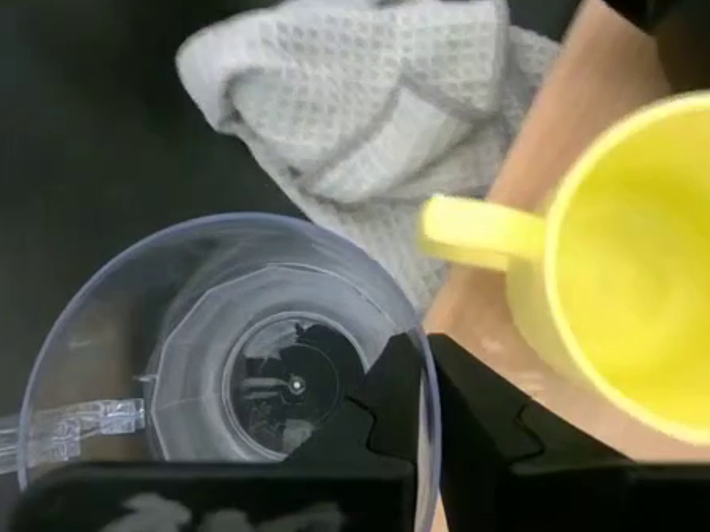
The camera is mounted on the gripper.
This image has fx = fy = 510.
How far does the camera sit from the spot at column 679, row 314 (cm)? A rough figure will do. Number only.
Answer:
19
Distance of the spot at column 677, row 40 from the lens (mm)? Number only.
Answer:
180
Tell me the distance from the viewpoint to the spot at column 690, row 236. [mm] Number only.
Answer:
187
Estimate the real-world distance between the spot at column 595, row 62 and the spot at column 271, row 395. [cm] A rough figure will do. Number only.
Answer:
19
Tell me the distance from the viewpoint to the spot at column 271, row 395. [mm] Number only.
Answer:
148
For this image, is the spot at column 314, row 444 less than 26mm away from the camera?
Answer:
nope
